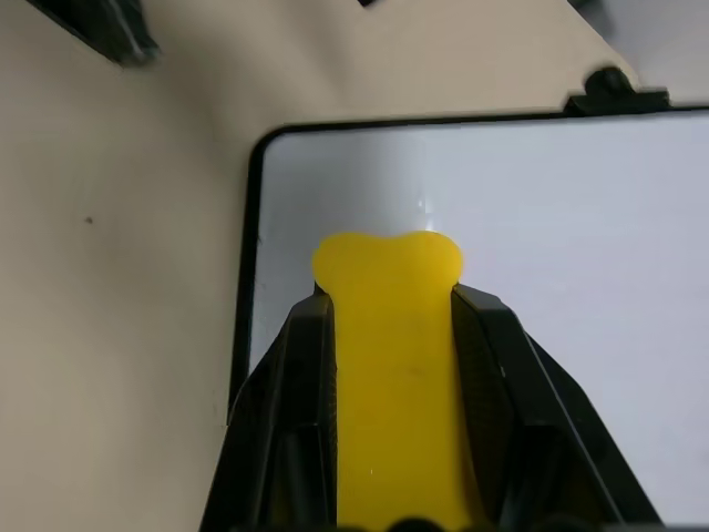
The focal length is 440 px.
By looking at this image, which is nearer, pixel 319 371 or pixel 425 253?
pixel 319 371

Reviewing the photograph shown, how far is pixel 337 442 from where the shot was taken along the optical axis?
0.265 feet

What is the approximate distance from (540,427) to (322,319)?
4.0 cm

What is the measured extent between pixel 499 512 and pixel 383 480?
0.066 feet

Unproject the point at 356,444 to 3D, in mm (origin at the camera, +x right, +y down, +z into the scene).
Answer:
(1, 33, 81)

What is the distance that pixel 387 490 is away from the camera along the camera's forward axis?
77mm

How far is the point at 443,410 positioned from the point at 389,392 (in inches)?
0.43

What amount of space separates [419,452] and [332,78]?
212 mm

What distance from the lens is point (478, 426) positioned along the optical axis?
2.93 inches

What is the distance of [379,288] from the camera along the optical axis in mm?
98

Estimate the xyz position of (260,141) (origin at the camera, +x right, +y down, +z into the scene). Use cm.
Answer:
(-3.8, -5.3, 18.7)

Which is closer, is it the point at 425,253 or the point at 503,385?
the point at 503,385

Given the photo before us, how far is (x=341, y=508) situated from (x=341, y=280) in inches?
1.80

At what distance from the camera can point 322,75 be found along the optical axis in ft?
0.769

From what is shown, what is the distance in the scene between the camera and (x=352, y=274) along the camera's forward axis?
3.95 inches

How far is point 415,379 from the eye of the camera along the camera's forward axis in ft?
0.285

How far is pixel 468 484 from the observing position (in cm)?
7.7

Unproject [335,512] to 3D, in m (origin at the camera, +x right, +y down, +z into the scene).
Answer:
(-0.002, 0.038, 0.066)

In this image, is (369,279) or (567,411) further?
(369,279)

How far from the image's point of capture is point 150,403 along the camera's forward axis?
0.438 feet
